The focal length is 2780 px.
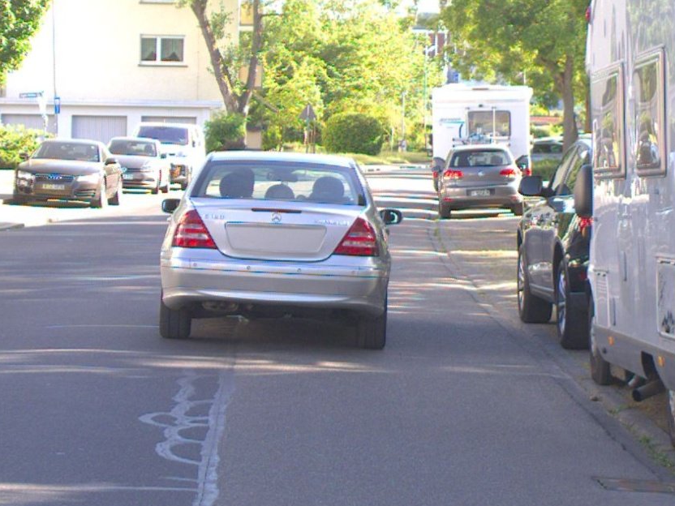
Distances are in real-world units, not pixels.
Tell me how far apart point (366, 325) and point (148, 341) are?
5.18 feet

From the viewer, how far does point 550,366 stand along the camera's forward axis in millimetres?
19743

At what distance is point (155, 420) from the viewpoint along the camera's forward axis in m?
14.9

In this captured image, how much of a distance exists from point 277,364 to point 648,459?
14.9 ft

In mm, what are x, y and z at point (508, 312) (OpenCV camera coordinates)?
(1552, 534, 25327)

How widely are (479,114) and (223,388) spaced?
155 ft

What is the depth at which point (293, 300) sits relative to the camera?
63.2ft

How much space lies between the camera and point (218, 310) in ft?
65.9

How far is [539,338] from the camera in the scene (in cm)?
2230

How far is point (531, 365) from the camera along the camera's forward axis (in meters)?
19.7

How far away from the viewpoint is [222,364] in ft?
60.4

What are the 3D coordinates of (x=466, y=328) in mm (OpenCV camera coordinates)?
(1063, 617, 23047)

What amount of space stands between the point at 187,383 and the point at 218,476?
435 centimetres

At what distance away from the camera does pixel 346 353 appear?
19.9 meters

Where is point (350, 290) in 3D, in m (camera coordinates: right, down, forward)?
(0.09, 0.26, 19.29)

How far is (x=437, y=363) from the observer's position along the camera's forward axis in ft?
63.9

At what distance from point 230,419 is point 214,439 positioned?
2.82 feet
